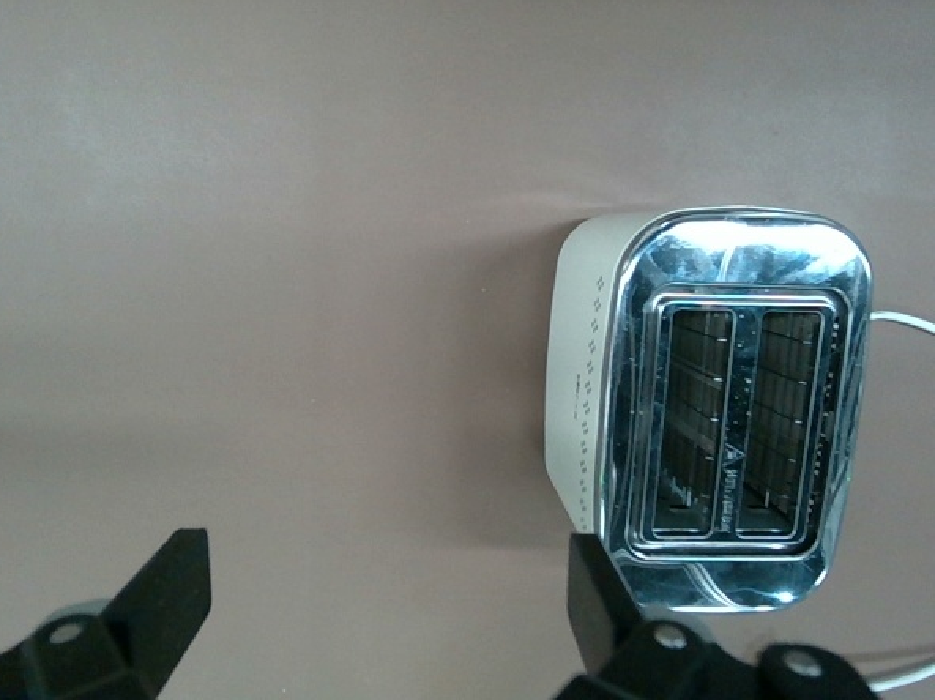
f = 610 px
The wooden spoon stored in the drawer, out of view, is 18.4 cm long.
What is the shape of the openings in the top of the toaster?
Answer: Long, narrow rectangles.
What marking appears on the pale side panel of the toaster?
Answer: The pale side panel bears a line of small, dark, repeated marks.
left/right distance from the fingertips to the toaster near <732, 450>
Answer in centimetres.
Answer: 18.9 centimeters right
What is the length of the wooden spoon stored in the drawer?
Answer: 18.4 cm
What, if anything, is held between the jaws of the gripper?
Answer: Nothing is held.
